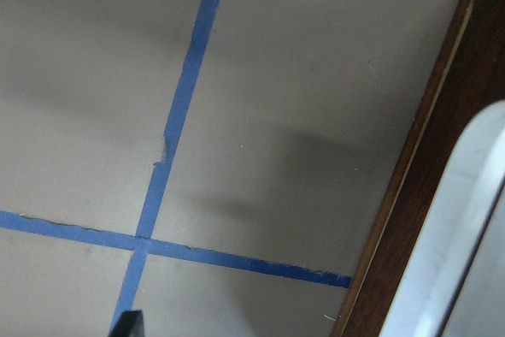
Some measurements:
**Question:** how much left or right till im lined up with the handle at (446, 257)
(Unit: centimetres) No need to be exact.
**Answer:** Right 9 cm

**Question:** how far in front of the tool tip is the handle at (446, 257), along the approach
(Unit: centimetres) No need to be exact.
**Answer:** 3 cm

